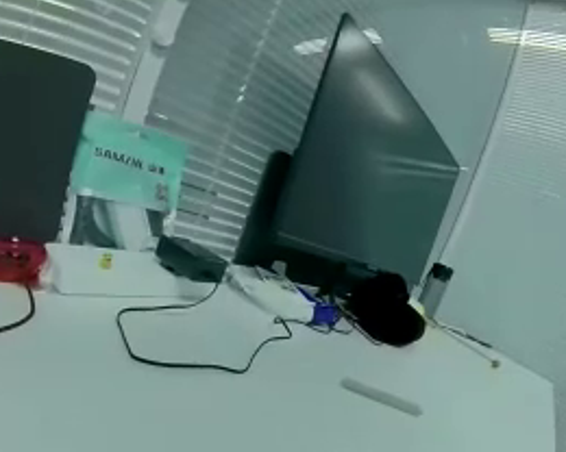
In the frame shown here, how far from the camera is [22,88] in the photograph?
1.113ft

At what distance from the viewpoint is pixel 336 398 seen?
268mm

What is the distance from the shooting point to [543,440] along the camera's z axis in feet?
1.084

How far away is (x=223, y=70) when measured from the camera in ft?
1.865

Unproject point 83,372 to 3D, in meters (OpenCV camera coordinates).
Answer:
(-0.137, 0.090, 0.186)

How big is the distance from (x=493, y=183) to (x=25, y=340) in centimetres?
155.2

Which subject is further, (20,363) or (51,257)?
(51,257)

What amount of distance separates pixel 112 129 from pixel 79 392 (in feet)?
1.230

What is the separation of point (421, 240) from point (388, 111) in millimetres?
379

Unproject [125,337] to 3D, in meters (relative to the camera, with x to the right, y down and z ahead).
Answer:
(-0.135, 0.087, 0.251)

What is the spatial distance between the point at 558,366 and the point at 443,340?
24.07 inches

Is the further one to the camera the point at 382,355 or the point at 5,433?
the point at 382,355

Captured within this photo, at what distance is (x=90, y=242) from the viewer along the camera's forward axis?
0.412 meters

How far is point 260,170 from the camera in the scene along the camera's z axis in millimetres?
659

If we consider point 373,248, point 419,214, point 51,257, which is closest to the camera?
point 51,257

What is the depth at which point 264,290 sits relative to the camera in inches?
20.10

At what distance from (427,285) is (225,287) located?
768 millimetres

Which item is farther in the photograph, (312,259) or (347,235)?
(312,259)

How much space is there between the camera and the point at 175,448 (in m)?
0.144

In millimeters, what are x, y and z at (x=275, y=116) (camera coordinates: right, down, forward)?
(-14, -210, 658)

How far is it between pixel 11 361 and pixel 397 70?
980 millimetres

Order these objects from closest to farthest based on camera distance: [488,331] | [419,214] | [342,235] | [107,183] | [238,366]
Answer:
[238,366], [107,183], [342,235], [419,214], [488,331]

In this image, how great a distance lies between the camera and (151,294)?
14.41 inches
